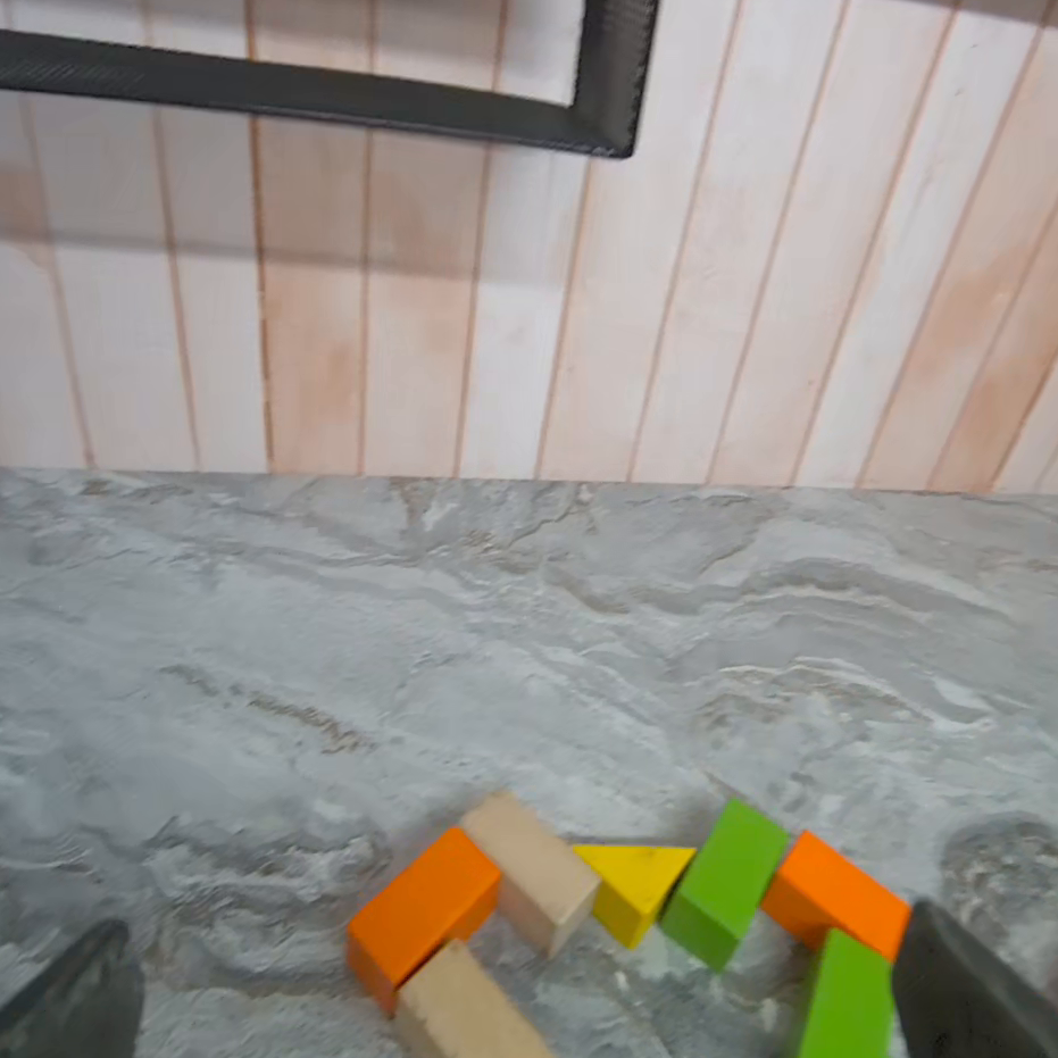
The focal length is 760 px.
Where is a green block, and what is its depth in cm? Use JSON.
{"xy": [714, 901], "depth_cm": 31.4}
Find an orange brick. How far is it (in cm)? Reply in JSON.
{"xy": [434, 906], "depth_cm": 29.6}
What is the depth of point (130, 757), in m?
0.361
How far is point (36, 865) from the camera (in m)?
0.318
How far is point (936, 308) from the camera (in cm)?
58.3
